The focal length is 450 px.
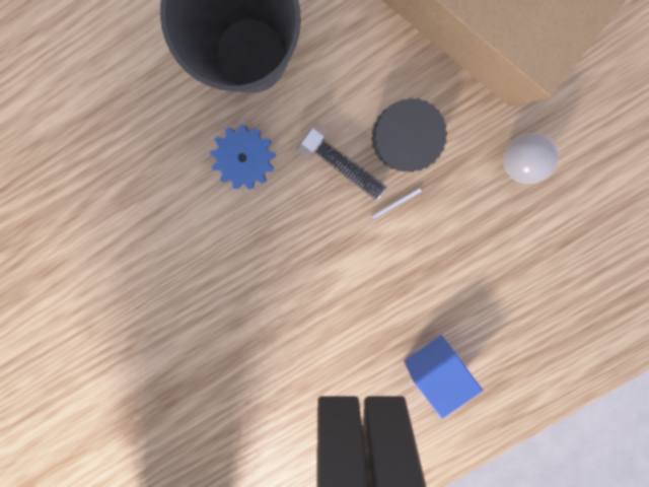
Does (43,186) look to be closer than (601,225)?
Yes

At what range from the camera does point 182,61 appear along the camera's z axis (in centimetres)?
26.3

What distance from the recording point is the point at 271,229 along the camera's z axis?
1.253ft

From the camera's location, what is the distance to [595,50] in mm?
364

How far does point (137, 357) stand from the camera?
1.308 ft

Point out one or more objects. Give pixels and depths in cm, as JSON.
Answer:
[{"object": "ball", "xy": [530, 157], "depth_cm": 34.1}, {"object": "cup", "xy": [232, 40], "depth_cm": 34.9}, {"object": "gear", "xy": [233, 153], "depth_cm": 35.3}, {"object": "cap", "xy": [409, 135], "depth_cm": 34.7}, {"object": "bolt", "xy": [340, 161], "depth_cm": 35.6}, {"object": "block", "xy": [442, 376], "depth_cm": 36.7}]

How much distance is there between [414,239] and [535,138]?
4.80 inches

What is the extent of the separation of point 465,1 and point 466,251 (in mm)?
193

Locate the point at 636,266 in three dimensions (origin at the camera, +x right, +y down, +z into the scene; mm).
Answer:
(276, 20, 400)

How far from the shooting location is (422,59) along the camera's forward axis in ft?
1.183

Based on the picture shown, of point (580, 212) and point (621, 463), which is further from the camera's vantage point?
point (621, 463)

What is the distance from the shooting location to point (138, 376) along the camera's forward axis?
402mm

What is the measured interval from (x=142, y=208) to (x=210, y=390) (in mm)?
171

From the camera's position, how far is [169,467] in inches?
16.54

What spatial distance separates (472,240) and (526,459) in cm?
138.7

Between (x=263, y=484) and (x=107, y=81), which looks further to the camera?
(x=263, y=484)

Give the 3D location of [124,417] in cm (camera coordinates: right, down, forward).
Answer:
(-18.1, 15.7, 40.9)

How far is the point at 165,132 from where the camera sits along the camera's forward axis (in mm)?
364
